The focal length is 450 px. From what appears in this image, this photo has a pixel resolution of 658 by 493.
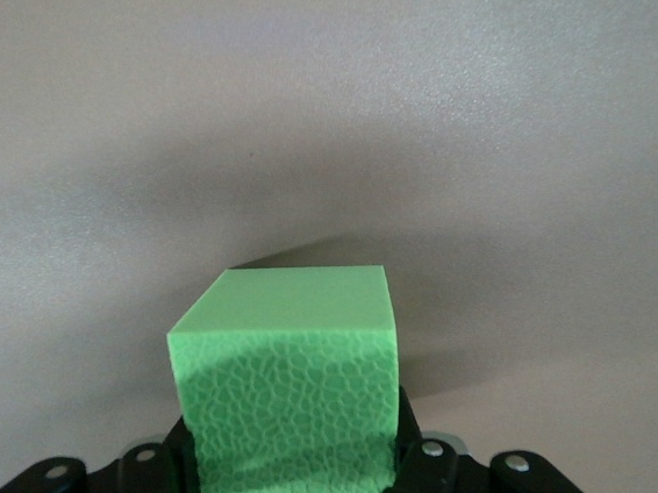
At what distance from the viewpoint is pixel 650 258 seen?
0.162 metres

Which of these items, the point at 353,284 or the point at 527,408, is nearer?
the point at 353,284

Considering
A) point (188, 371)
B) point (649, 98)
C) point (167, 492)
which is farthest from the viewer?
point (649, 98)

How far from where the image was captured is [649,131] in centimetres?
15.2

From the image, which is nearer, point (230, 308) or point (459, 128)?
point (230, 308)

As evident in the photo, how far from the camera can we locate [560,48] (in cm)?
14.7

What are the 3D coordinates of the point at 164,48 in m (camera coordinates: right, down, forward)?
(-0.057, -0.069, 0.155)

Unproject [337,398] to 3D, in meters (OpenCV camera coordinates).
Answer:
(0.002, 0.040, 0.119)

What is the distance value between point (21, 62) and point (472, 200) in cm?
17.0

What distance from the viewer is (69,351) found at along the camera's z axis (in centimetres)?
18.7

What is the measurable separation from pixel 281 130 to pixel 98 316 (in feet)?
0.349

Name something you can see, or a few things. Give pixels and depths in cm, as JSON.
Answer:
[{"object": "light green block", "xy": [294, 388], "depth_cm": 12.0}]

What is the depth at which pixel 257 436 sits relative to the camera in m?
0.123

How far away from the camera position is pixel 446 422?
0.184 metres

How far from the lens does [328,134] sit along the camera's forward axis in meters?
0.159

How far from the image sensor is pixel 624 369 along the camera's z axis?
0.174 metres

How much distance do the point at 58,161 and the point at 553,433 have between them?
0.222 m

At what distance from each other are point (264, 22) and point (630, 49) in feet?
0.401
